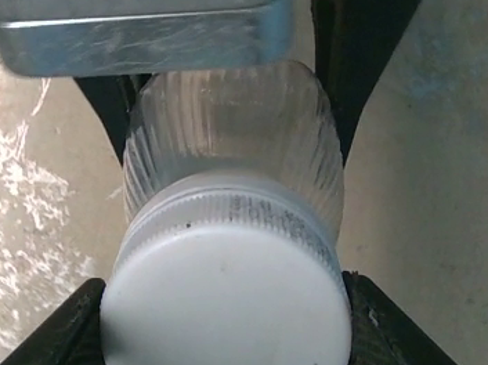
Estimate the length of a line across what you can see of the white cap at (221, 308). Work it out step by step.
Real size ~ 3.8 cm
Endpoints: (101, 308), (349, 308)
Size in the image = 349 - 101 = 248 px
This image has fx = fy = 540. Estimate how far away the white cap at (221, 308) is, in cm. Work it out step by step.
Distance from the camera = focal length * real size / size in the image = 540 * 3.8 / 248 = 8.3 cm
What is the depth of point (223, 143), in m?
0.12
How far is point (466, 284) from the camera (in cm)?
29.6
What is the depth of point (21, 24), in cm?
6.7
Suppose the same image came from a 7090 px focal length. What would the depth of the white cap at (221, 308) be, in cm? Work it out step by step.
Distance from the camera = focal length * real size / size in the image = 7090 * 3.8 / 248 = 108.6 cm
